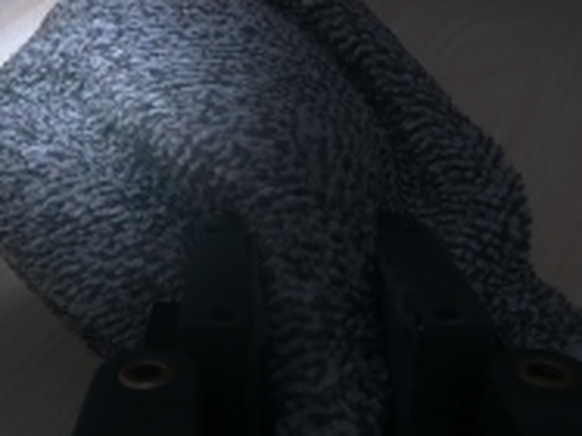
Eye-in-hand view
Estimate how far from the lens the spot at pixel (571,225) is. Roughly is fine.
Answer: 19 centimetres.
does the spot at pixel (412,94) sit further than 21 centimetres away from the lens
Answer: No.
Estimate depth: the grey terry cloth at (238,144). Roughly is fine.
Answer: 9 centimetres.
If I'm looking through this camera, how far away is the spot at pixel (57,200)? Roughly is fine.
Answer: 10 centimetres.
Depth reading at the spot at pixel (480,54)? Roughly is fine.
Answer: 24 centimetres.
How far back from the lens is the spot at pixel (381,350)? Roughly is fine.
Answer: 8 centimetres.
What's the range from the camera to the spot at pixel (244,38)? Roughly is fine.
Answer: 11 centimetres.
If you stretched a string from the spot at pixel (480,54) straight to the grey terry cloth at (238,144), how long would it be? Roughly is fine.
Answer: 17 centimetres.
